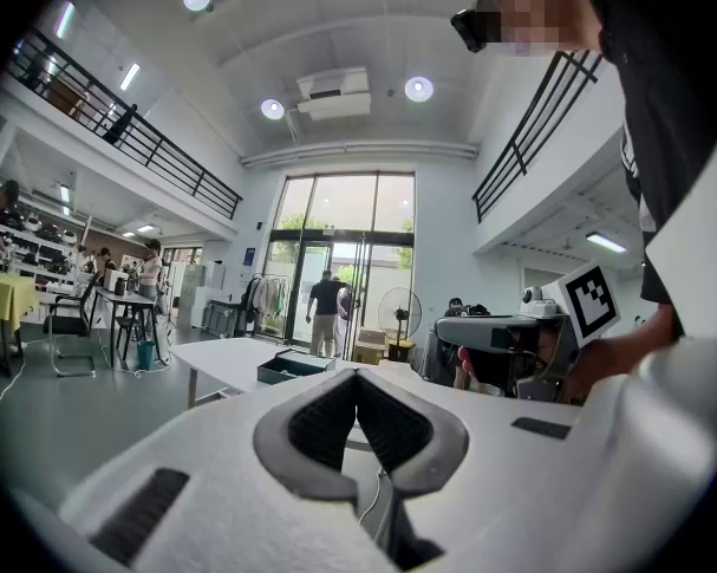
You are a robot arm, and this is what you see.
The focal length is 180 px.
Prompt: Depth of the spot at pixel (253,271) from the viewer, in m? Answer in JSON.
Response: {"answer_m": 3.92}

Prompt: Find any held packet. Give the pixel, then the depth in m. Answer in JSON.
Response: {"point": null, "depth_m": null}

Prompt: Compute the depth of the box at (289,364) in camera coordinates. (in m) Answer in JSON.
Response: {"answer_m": 0.72}

